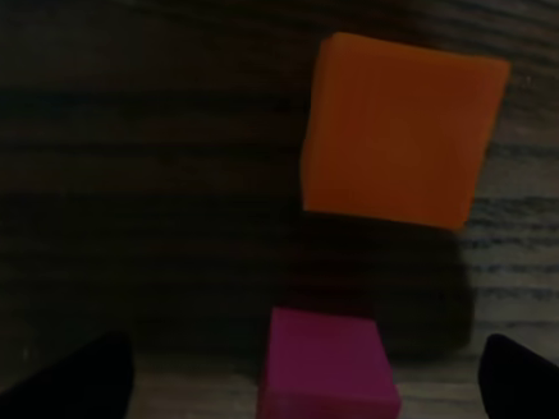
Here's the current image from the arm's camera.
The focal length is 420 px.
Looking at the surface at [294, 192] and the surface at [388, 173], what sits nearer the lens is the surface at [388, 173].
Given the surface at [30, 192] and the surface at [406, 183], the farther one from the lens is the surface at [30, 192].
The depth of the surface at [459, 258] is 0.096 m.
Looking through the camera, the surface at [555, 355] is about 0.105 m away.
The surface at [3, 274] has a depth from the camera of 0.099 m.
